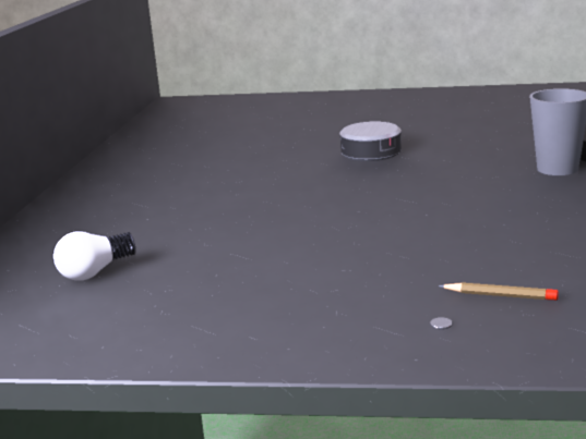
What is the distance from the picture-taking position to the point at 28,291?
3.117 feet

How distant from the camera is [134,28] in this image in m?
1.621

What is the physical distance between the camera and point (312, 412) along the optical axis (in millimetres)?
746

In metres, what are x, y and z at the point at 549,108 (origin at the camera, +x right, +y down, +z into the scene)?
(0.311, -0.135, 1.127)

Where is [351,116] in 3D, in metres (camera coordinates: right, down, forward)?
(0.095, -0.168, 1.509)

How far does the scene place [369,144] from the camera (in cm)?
126.2

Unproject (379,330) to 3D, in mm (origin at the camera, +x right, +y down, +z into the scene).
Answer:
(75, 97, 814)

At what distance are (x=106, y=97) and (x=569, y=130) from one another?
728mm

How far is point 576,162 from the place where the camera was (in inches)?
45.71

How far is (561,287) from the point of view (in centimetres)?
86.7

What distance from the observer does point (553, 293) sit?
32.96 inches

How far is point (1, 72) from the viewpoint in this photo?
1.145 m

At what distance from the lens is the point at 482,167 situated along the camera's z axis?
121.4 centimetres
